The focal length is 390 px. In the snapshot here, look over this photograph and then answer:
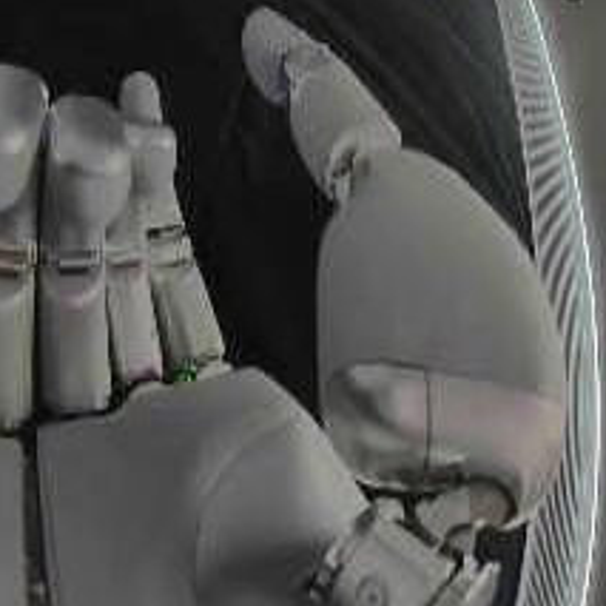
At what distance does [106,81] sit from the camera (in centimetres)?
54.1

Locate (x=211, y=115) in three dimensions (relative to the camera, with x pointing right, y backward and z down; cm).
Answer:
(-17.0, -67.0, -28.2)

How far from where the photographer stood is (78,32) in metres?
0.51

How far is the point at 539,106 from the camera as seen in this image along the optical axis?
1.72 metres

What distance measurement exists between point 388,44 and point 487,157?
0.61 meters

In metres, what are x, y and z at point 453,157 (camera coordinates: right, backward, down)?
(0.510, -1.194, -0.355)

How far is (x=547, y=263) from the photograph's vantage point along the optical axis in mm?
1556

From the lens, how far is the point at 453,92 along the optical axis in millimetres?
1315

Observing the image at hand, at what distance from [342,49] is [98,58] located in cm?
65.7

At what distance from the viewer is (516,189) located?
5.150 ft

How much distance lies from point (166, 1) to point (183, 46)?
9.3 centimetres

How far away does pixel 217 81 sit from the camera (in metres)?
0.68

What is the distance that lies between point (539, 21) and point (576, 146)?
73.5 cm

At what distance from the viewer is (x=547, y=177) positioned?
1633 millimetres

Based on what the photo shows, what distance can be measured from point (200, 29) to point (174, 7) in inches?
2.63

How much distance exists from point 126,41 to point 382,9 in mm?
898

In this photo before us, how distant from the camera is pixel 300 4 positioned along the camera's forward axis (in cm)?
85.5

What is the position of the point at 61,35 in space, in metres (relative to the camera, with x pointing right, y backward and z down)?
(-0.412, -0.488, -0.347)
